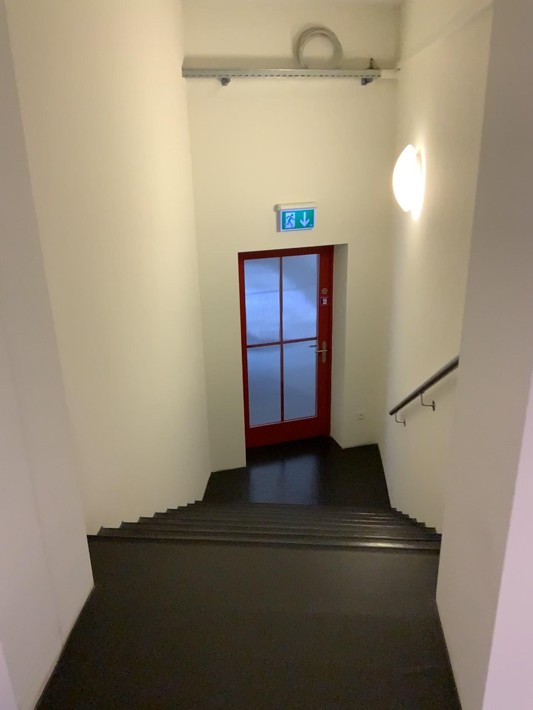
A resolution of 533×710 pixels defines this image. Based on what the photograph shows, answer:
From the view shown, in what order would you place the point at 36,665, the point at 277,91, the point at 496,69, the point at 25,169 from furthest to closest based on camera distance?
the point at 277,91, the point at 36,665, the point at 25,169, the point at 496,69

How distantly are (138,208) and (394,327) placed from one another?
92.8 inches

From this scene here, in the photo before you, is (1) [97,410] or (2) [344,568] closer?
(2) [344,568]

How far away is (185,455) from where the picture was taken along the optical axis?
173 inches

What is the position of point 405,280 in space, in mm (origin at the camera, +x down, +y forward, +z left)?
(-489, 4305, -1019)

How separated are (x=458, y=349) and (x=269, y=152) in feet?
10.5

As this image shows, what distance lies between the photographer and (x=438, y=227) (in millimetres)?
3133

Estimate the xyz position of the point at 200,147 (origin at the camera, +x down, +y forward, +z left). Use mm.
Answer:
(-1576, 4652, 515)

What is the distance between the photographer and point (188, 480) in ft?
14.9

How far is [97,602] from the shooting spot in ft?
6.86

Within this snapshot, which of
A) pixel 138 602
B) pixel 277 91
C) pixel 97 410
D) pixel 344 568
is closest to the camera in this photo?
pixel 138 602

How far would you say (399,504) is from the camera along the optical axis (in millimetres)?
4387

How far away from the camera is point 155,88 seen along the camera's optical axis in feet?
11.8

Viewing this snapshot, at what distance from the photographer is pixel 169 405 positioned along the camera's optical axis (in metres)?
3.89

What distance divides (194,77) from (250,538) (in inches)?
136

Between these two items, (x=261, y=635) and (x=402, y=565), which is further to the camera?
(x=402, y=565)

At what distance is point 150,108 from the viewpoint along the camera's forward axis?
3.46 meters

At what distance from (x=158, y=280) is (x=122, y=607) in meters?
2.08

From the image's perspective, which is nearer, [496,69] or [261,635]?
[496,69]

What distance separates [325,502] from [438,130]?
2821 millimetres

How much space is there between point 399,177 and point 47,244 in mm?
2628

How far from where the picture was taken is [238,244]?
16.4 ft

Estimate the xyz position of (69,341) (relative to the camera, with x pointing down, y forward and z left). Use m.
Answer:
(-0.02, 2.38, 0.79)
